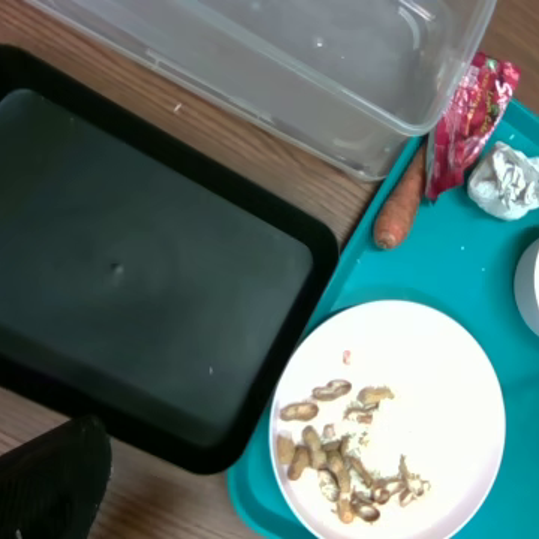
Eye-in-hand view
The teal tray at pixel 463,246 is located 13.5 inches from the end effector's fingertips.
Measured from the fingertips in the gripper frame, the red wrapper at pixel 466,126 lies 4.1 inches right, 0.1 inches up and 13.6 inches forward.
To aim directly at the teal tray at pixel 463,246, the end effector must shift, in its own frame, down.
